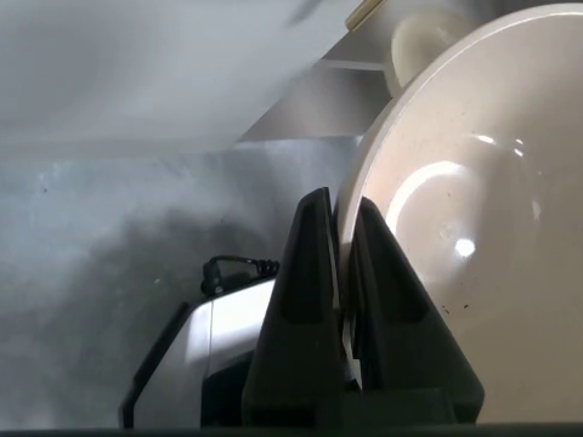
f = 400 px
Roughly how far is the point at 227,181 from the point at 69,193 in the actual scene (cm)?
27.9 cm
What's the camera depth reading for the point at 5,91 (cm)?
34.4 cm
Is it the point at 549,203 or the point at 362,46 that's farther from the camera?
the point at 362,46
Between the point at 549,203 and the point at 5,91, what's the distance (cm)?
40.8 cm
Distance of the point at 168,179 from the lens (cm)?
75.7 cm
